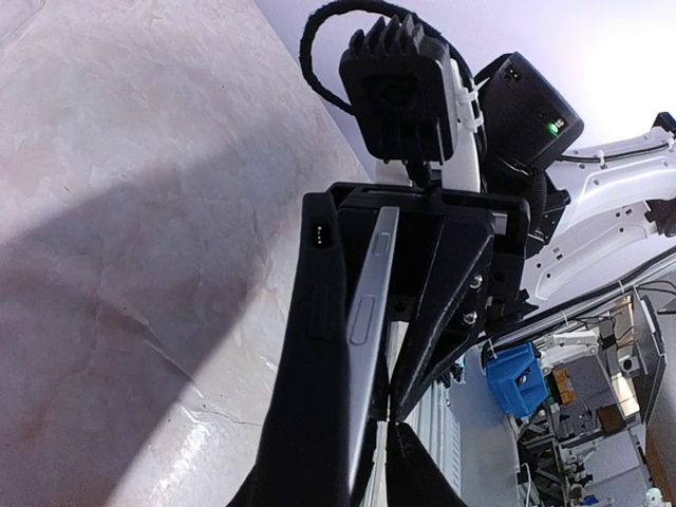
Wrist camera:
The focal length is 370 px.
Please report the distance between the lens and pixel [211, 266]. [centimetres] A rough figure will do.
about 20 cm
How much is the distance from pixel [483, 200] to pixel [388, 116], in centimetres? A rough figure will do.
about 6 cm
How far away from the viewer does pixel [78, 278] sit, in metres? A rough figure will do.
about 0.13 m
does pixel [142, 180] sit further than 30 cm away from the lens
no
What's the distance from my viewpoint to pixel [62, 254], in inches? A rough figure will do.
about 5 in
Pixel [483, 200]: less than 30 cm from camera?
yes
